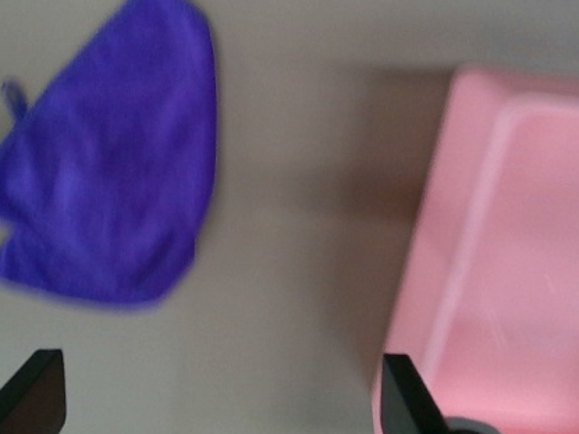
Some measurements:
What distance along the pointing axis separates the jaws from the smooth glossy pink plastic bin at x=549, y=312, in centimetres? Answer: 24
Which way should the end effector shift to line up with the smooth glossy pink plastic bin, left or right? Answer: right
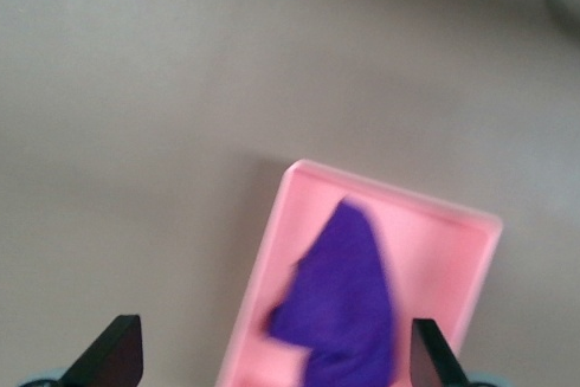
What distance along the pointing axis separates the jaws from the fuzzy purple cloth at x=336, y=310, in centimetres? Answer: 39
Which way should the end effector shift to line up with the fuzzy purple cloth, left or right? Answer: right
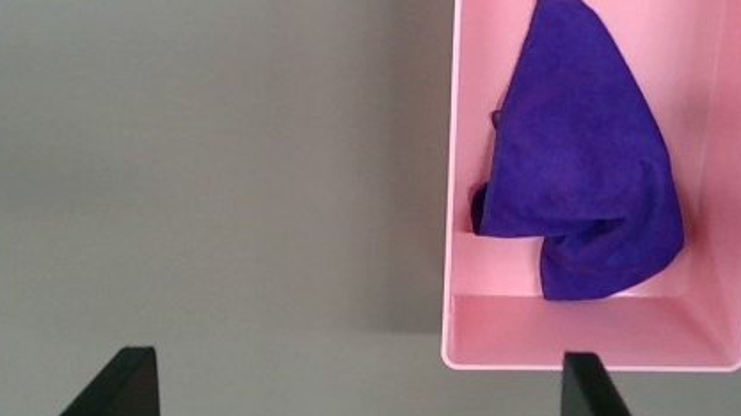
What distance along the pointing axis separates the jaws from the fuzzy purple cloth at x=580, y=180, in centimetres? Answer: 39
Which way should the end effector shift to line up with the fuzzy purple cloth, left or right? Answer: right
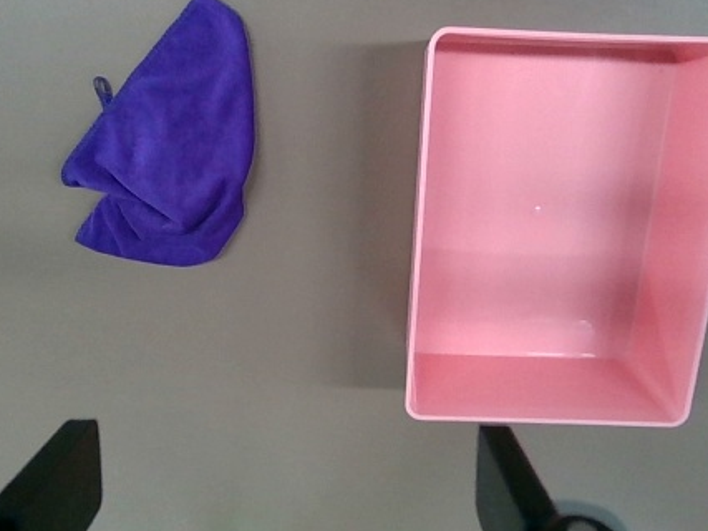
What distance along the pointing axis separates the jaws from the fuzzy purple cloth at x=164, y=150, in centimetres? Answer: 42
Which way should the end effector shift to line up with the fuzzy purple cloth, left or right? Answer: left
